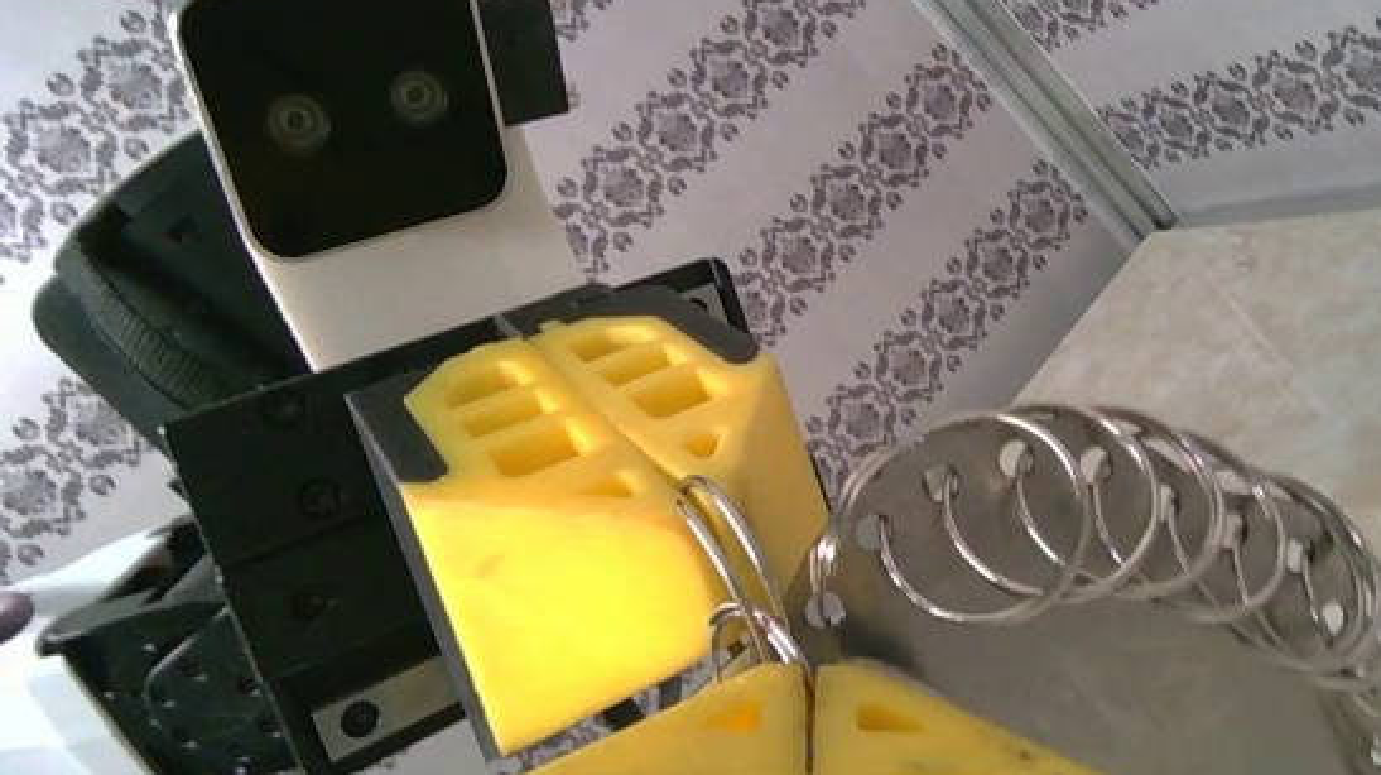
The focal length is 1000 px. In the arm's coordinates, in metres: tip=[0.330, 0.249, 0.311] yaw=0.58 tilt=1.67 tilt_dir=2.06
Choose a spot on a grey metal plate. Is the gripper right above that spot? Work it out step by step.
Grey metal plate: at (1137, 725)
Spot straight below the gripper: below the image
Offset right in the image ≈ 0.018 m
Offset up in the image ≈ 0.016 m
Image right, in the arm's axes = (cos(yaw), sin(yaw)) = (cos(0.58), sin(0.58)) = (0.836, 0.548)
Image up, in the arm's axes = (-sin(yaw), cos(yaw)) = (-0.548, 0.836)
Move = offset right · image right + offset up · image up = 0.018 · (0.836, 0.548) + 0.016 · (-0.548, 0.836) = (0.006, 0.023) m
Goal = tip + move = (0.330, 0.249) + (0.006, 0.023) = (0.336, 0.272) m
Length of the move = √(0.006² + 0.023²) = 0.024 m
Lined up (within 0.02 m)? 0.024 ≥ 0.02, so no
